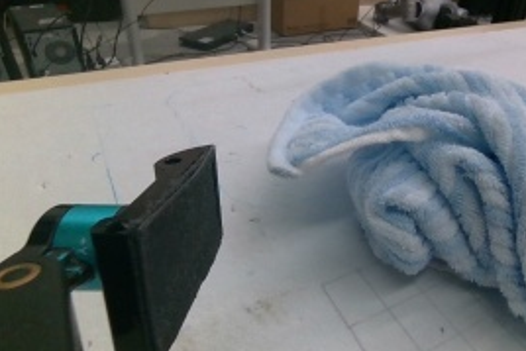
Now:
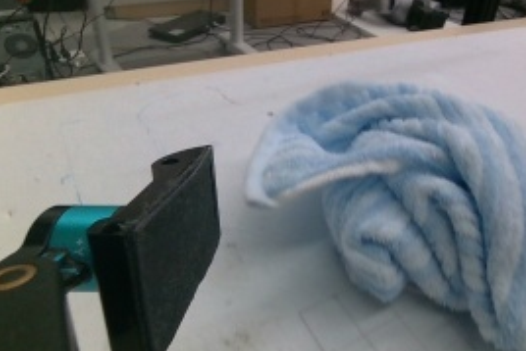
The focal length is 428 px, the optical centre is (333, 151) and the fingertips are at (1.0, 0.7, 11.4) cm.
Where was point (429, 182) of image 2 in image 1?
[456, 151]
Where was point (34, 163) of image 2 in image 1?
[67, 142]
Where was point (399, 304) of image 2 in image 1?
[424, 280]
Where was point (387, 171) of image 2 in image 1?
[413, 139]
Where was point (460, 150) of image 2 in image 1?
[488, 119]
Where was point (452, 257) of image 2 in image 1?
[479, 229]
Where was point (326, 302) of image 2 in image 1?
[349, 276]
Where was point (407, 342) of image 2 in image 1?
[432, 316]
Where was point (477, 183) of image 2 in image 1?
[506, 151]
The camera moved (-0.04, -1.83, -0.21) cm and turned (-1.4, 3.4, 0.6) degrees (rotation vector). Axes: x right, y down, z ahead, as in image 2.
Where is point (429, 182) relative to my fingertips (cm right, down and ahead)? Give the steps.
Same point in image 1: (456, 151)
Lens distortion: small
Without the rotation = (456, 151) rotated by (1.4, -3.4, -0.6) degrees = (429, 139)
Shift in y = 139 − 182 = -43 px
Pixels from centre = 139 − 151 = -12 px
Depth = (focal length × move down − pixels from centre × move ahead) / shift = (428 × (-1.83) − (-12) × (-0.21)) / (-43) = (-783.24 − 2.52) / (-43) = -785.76 / (-43) = 18.3 cm
Right of the camera = (x − centre x) × depth / focal length = (429 − 333) × 18.3 / 428 = 4.1 cm
Down from the camera = (y − centre y) × depth / focal length = (182 − 151) × 18.3 / 428 = 1.3 cm
From the fingertips = (right, down, depth) − fingertips = (4.1, 1.3, 18.3) − (1.0, 0.7, 11.4) = (3.1, 0.6, 6.9) cm
Between the fingers? no
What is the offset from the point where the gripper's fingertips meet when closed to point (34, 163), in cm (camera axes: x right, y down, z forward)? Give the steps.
Same point in image 1: (67, 142)
Lens distortion: small
Without the rotation = (67, 142) rotated by (1.4, -3.4, -0.6) degrees = (30, 134)
Shift in y = 134 − 163 = -29 px
Pixels from centre = 134 − 151 = -17 px
Depth = (focal length × move down − pixels from centre × move ahead) / shift = (428 × (-1.83) − (-17) × (-0.21)) / (-29) = (-783.24 − 3.57) / (-29) = -786.81 / (-29) = 27.1 cm
Right of the camera ≈ -19.2 cm
Down from the camera ≈ 0.8 cm
From the fingertips = (right, down, depth) − fingertips = (-19.2, 0.8, 27.1) − (1.0, 0.7, 11.4) = (-20.2, 0.1, 15.7) cm
Between the fingers? no
